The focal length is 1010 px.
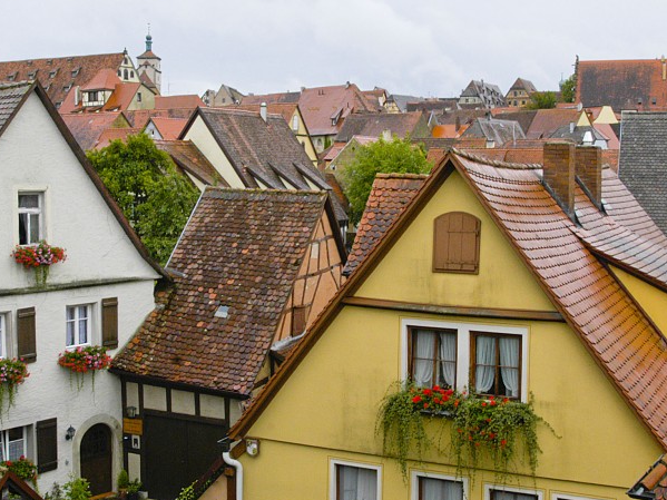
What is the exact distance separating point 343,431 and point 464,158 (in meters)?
3.82

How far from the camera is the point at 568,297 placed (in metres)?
12.1

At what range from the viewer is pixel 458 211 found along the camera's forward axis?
491 inches

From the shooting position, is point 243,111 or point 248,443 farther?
point 243,111

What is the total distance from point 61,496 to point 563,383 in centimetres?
1019

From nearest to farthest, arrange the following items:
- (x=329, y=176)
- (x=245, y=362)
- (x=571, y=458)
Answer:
(x=571, y=458), (x=245, y=362), (x=329, y=176)

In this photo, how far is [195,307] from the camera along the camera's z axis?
64.6 ft

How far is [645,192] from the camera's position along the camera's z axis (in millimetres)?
29945

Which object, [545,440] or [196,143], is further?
[196,143]

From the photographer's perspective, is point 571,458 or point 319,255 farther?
point 319,255

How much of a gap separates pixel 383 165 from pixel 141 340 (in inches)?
1005

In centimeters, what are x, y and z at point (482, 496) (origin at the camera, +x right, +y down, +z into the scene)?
(181, 298, 1227)

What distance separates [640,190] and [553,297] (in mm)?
19497

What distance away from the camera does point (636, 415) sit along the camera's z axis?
1148 centimetres

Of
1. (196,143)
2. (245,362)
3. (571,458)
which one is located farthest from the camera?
(196,143)

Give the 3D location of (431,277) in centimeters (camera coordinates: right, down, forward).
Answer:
(121, 34, 1251)

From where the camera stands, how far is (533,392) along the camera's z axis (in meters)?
12.0

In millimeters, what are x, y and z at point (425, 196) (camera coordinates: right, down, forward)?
(1145, -662, 12489)

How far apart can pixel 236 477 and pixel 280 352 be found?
4.67 meters

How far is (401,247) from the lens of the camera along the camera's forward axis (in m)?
12.7

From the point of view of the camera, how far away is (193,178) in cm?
3731

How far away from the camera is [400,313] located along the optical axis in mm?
12650

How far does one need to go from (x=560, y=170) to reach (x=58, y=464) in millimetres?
10419
